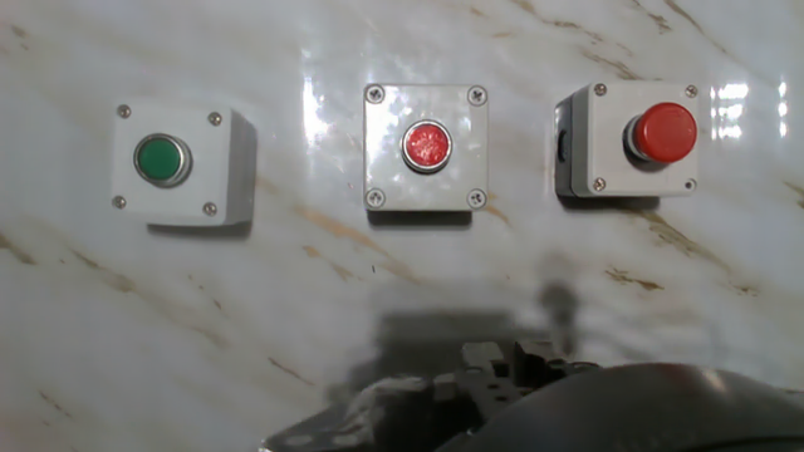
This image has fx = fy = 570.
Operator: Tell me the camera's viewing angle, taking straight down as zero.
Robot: 3 degrees.
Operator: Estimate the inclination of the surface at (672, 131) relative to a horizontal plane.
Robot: 3 degrees.
